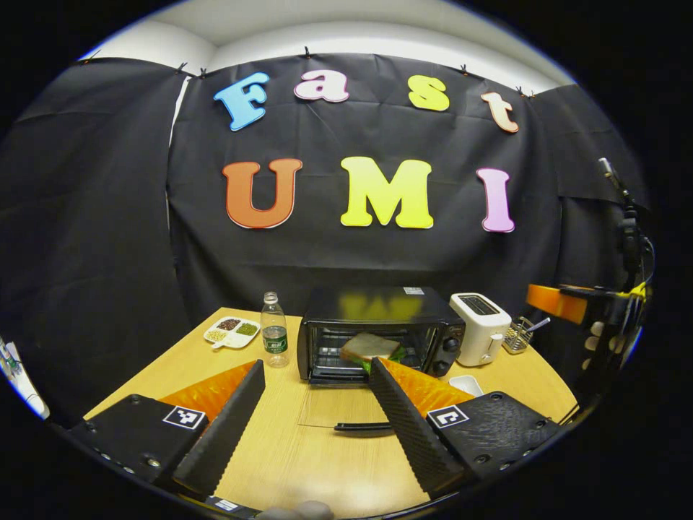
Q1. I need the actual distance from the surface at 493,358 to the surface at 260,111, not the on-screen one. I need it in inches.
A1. 48.1 inches.

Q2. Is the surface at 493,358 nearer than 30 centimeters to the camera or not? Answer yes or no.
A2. No.

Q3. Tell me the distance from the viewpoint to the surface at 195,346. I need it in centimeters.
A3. 50.0 centimeters.

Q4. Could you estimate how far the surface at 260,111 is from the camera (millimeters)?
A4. 693 millimeters.

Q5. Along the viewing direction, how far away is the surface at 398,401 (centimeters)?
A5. 9.2 centimeters.

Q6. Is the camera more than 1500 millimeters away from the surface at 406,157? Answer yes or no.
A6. No.

